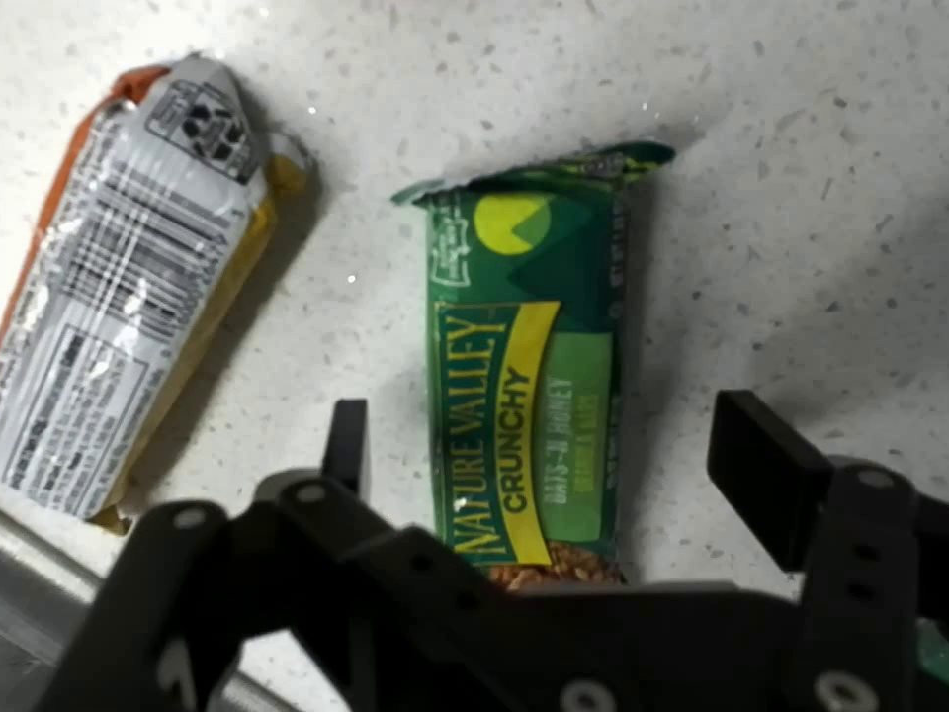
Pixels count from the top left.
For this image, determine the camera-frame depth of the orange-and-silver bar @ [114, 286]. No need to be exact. Roughly 0.15 meters
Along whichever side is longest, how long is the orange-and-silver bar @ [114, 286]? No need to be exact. Roughly 0.11 meters
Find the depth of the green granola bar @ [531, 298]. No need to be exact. Roughly 0.14 meters
